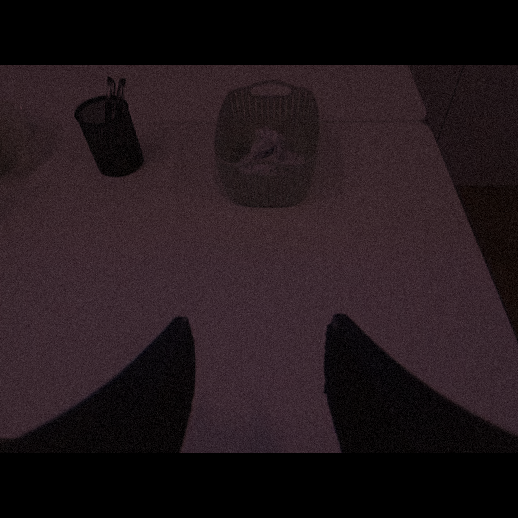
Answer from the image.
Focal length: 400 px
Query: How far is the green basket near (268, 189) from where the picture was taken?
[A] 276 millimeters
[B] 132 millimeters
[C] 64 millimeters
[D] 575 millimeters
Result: [D] 575 millimeters
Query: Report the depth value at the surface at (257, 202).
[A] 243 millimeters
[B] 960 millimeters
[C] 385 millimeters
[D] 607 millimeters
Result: [D] 607 millimeters
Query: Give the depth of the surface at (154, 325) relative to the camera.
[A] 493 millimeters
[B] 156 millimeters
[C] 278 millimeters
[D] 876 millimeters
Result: [A] 493 millimeters
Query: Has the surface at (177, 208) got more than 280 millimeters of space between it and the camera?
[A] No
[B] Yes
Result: [B] Yes
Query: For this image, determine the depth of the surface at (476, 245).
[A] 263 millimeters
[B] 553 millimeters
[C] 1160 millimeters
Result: [B] 553 millimeters
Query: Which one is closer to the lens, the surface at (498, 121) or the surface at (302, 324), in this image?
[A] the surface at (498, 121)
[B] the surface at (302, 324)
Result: [B] the surface at (302, 324)
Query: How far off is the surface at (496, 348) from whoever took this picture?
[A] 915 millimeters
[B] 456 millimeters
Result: [B] 456 millimeters
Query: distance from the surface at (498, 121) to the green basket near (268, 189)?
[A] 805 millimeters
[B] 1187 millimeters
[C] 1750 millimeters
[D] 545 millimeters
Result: [B] 1187 millimeters
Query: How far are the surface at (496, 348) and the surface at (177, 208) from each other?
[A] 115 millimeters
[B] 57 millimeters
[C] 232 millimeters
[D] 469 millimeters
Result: [D] 469 millimeters
